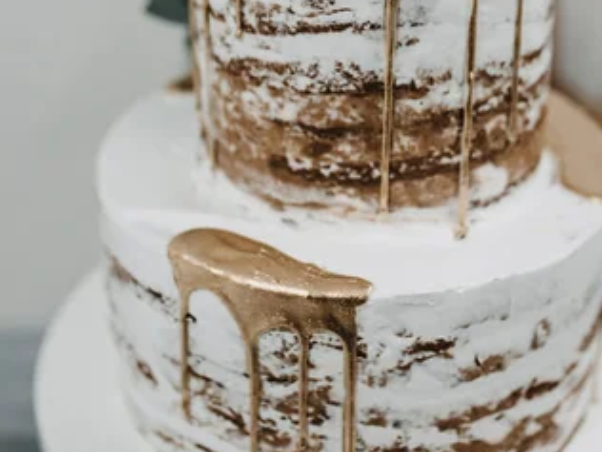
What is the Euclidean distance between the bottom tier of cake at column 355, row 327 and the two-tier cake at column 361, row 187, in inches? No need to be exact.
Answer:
2
